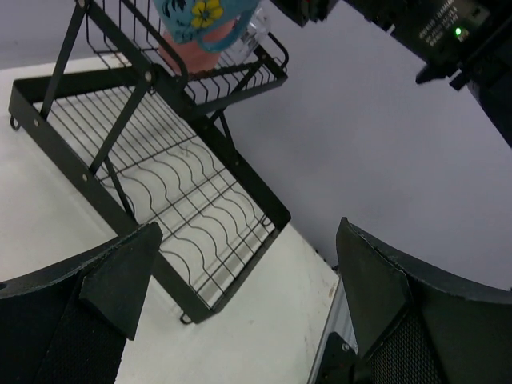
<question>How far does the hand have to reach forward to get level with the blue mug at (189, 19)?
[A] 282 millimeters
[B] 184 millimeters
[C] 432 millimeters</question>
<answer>[B]</answer>
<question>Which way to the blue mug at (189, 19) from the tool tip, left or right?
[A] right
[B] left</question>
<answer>[B]</answer>
